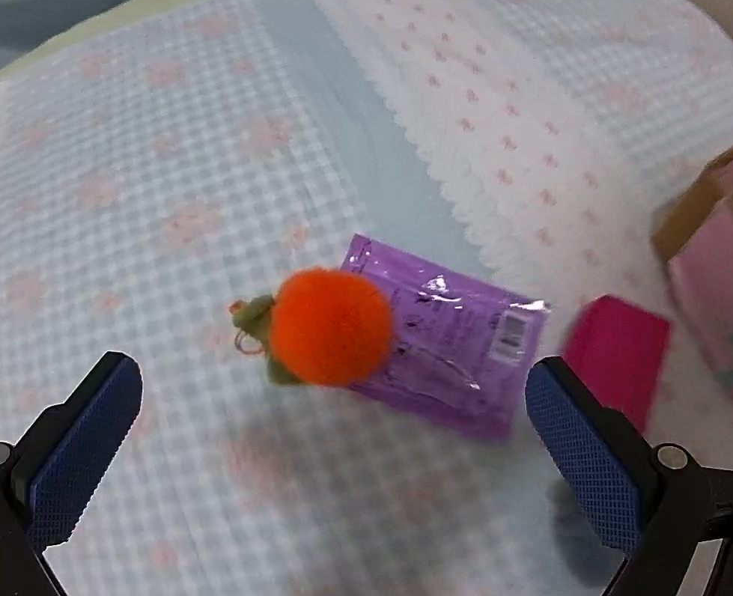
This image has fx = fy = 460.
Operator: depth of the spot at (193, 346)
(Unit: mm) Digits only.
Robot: 295
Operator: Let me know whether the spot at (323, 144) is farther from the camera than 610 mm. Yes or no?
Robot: no
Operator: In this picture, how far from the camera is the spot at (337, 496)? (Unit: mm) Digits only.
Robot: 256
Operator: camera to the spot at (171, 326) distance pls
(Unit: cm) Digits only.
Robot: 30.1
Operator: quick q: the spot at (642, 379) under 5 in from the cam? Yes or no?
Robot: no
